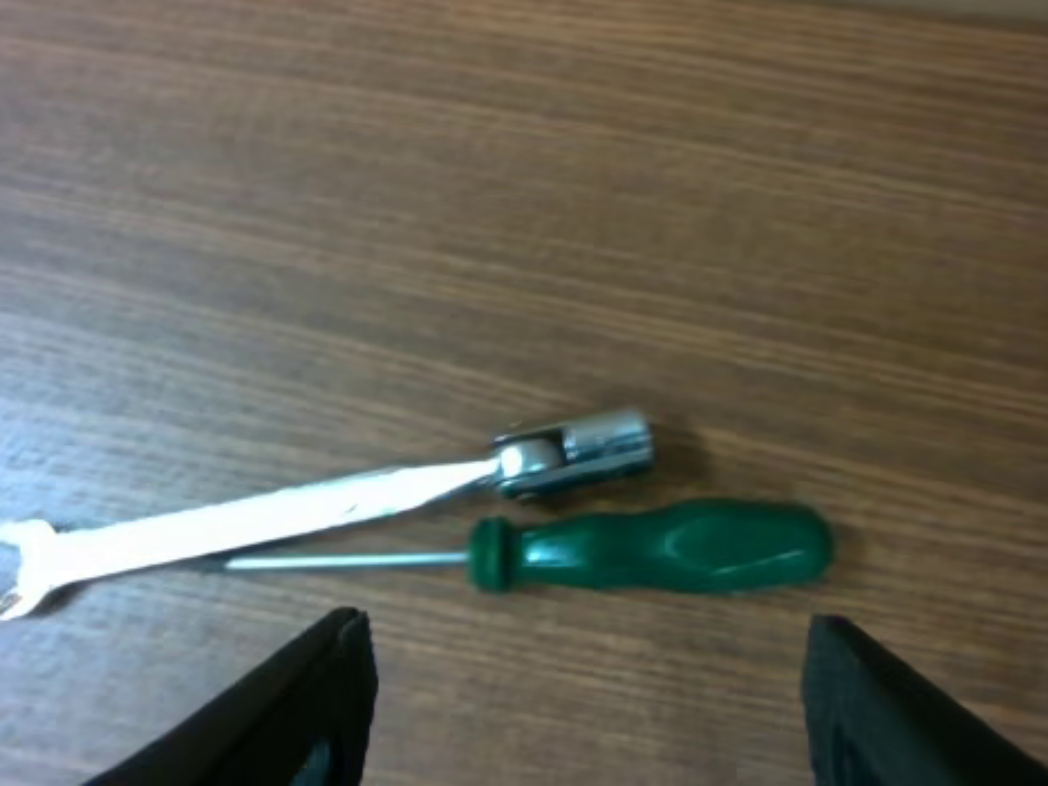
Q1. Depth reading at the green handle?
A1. 0.149 m

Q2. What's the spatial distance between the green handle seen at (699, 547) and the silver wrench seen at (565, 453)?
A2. 0.034 m

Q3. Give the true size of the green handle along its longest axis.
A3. 0.075 m

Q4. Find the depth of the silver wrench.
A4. 0.151 m

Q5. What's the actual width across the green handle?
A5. 0.016 m

